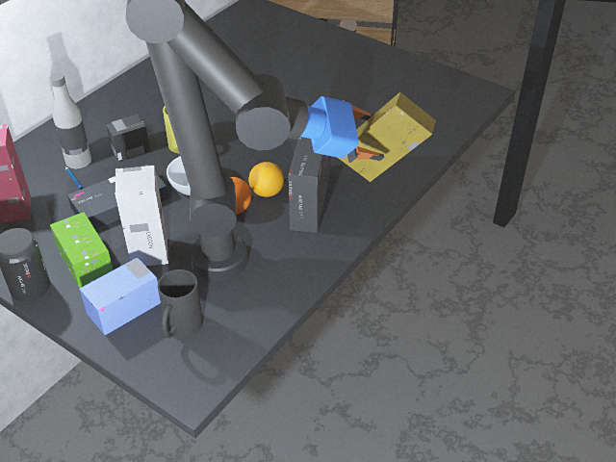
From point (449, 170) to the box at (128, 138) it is 1.70m.
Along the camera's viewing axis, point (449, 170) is 3.26m out.
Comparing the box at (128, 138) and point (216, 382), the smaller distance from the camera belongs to point (216, 382).
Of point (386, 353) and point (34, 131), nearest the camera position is point (34, 131).
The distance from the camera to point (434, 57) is 3.85m.
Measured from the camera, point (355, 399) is 2.48m away.
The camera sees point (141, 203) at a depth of 1.54m.
